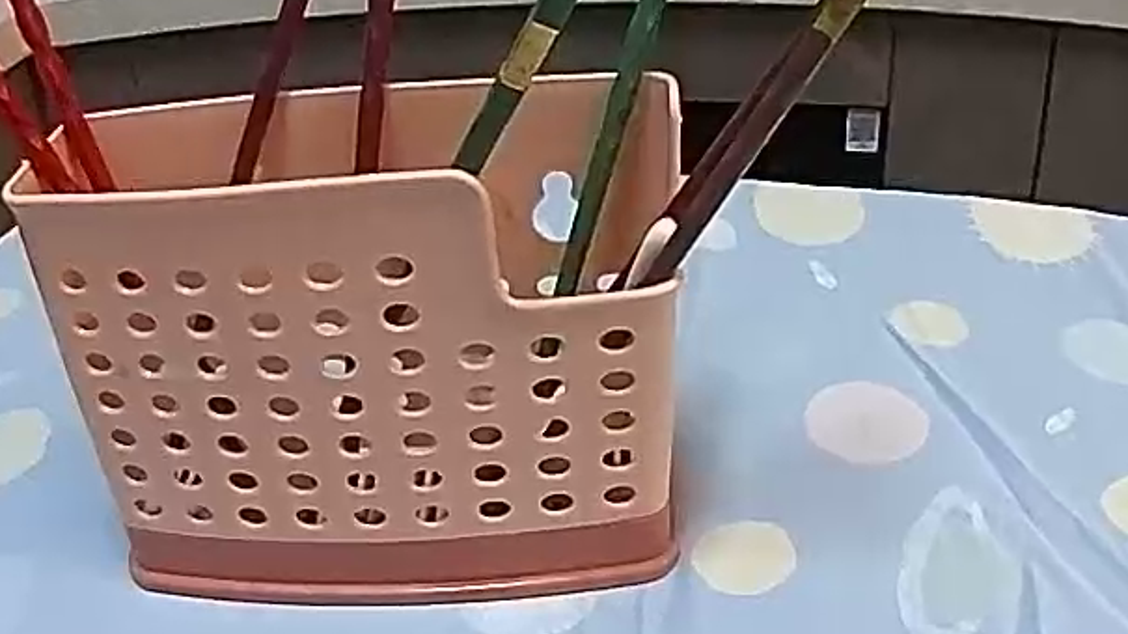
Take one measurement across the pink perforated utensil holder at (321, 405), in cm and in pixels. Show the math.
Actual size ~ 15.7 cm
Edges: (334, 90), (363, 598)
Size in the image = sqrt((363 - 334)**2 + (598 - 90)**2) = 509 px
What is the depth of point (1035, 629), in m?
0.344
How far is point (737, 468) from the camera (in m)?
0.404
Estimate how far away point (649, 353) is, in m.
0.317
